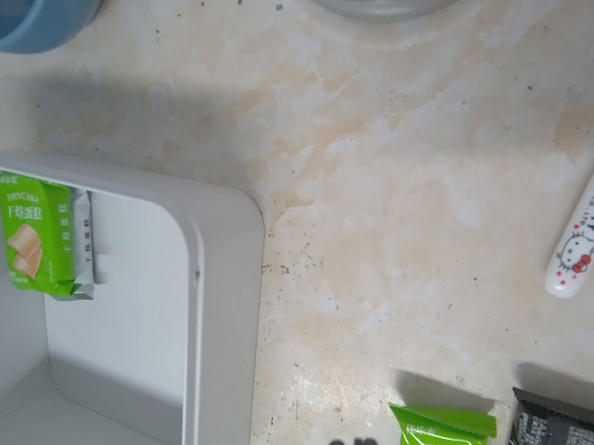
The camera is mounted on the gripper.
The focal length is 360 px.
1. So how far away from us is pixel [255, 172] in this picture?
Approx. 20.9 cm.
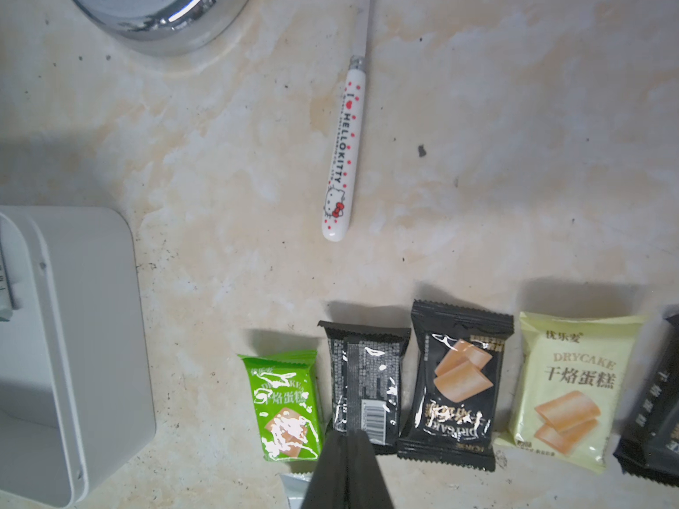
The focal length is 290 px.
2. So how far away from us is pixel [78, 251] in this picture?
Approx. 18.2 cm.
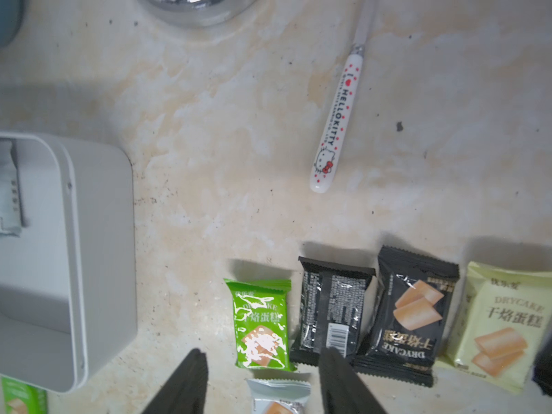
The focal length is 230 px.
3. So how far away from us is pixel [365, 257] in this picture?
Approx. 17.4 cm.
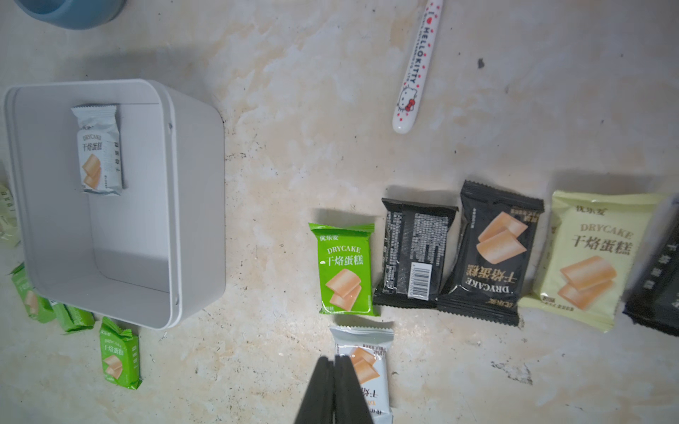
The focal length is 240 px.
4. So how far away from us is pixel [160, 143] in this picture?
Approx. 23.7 cm.
